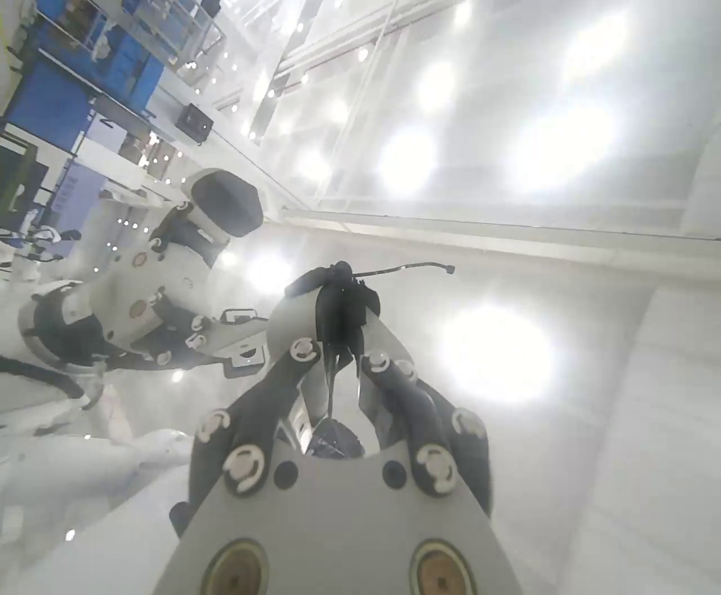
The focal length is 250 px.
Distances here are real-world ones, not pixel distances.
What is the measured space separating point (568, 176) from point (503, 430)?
184.7 centimetres

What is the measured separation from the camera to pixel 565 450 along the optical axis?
5.069ft

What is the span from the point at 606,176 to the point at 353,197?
2.177 meters

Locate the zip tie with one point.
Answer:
(393,270)

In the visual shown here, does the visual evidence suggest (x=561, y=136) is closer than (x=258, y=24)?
Yes

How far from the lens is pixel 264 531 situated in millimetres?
55

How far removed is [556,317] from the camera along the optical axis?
1.784m

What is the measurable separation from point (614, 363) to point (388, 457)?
223.2cm

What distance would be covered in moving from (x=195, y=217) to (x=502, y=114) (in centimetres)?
304.1

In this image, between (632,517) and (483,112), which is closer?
(632,517)

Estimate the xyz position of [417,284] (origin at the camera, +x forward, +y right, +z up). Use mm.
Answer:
(2434, 683, 110)

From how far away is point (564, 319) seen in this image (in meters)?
1.759

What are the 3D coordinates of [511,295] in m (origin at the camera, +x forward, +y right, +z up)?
(1.980, 1.295, 0.001)

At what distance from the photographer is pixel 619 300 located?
163.9cm

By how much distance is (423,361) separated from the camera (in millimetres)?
2203

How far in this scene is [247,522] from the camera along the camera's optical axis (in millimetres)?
56

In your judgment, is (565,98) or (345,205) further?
(345,205)

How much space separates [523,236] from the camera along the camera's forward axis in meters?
1.699
